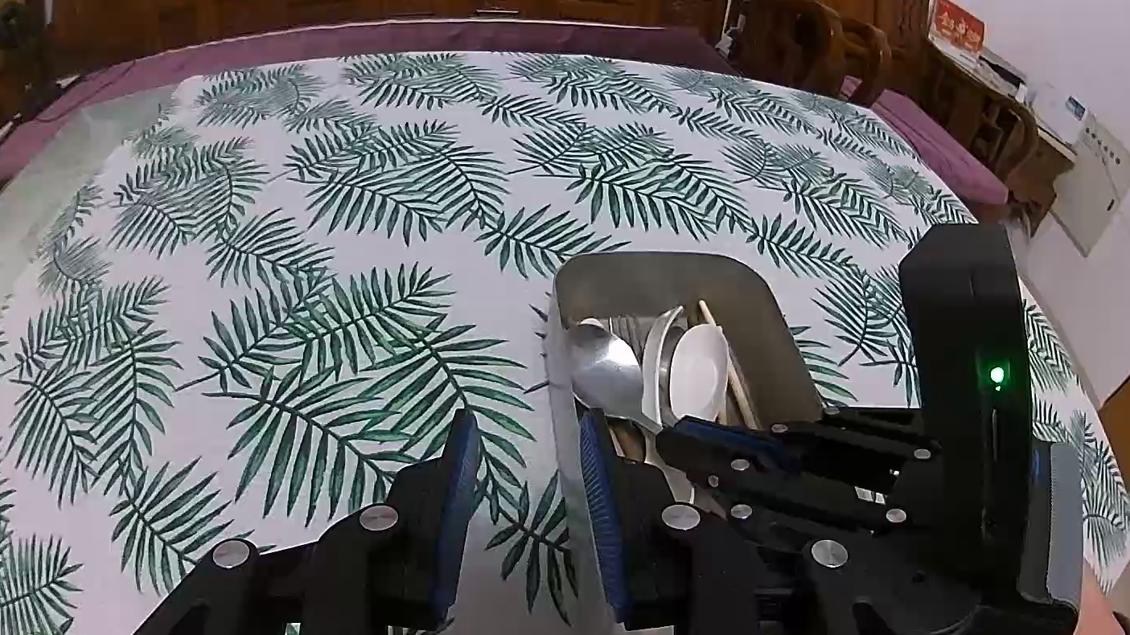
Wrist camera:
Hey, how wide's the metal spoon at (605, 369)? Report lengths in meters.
The metal spoon at (605, 369): about 0.034m.
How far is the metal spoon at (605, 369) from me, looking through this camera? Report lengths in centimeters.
22.5cm.
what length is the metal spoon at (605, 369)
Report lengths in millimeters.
Best guess, 50mm.
